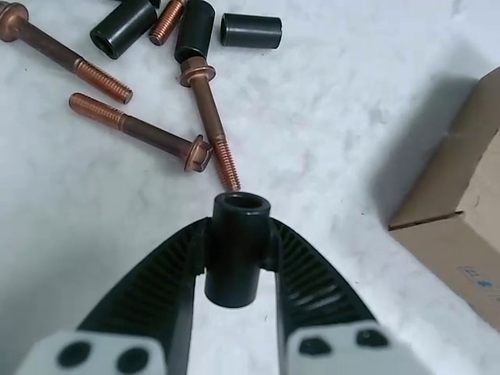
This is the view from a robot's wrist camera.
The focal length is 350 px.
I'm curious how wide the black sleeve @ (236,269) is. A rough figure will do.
Somewhere near 2 centimetres.

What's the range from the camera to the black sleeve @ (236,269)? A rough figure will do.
I'd say 12 centimetres.

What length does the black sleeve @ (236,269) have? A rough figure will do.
It comes to about 4 centimetres.

